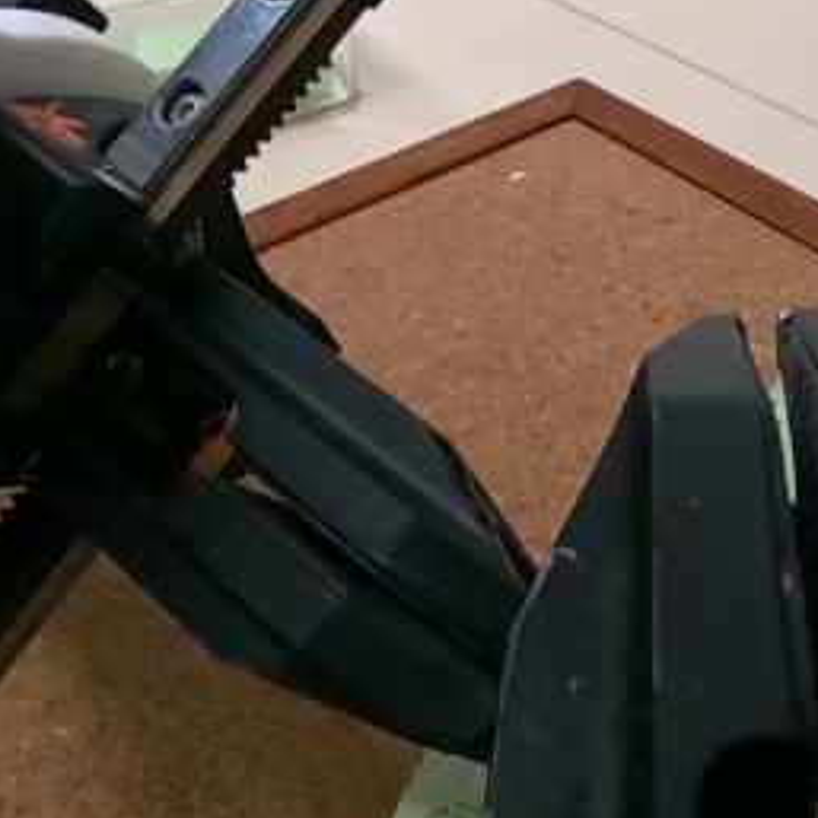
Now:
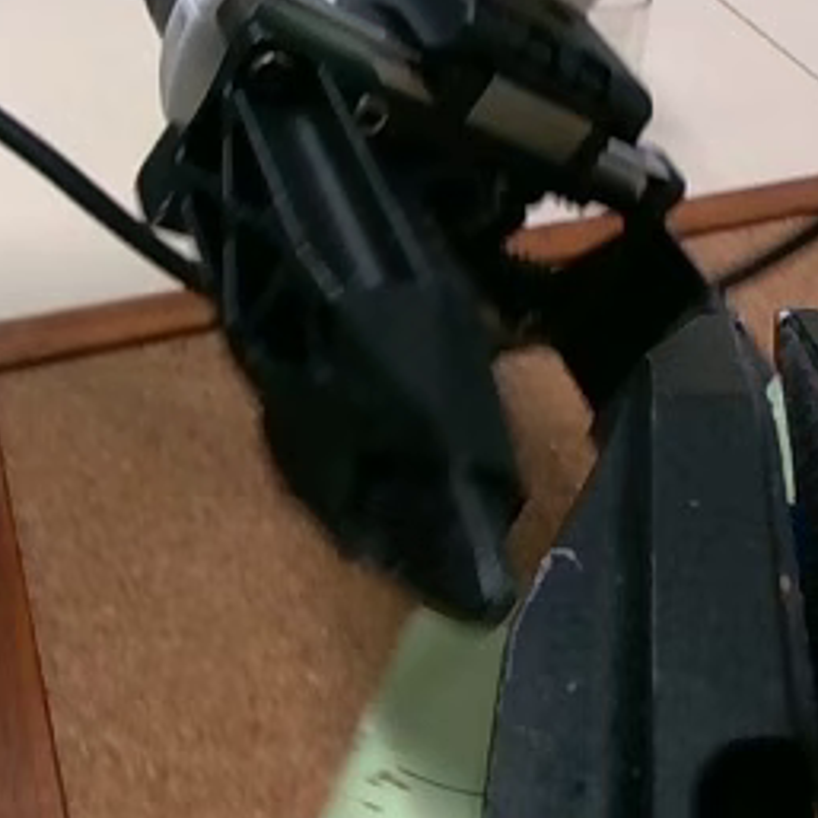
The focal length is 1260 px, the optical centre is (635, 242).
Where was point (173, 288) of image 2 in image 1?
out of view
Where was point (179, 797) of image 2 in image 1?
out of view
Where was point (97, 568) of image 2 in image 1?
out of view
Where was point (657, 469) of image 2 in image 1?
on the gripper
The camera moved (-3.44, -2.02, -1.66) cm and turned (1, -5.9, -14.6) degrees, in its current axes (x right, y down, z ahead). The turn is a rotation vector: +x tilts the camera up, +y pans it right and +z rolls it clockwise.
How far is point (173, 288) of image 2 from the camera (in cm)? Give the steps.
In image 1: out of view, so can't triangulate
Depth ≈ 34.0 cm
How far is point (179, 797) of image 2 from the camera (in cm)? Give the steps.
In image 1: out of view, so can't triangulate
Depth ≈ 22.1 cm
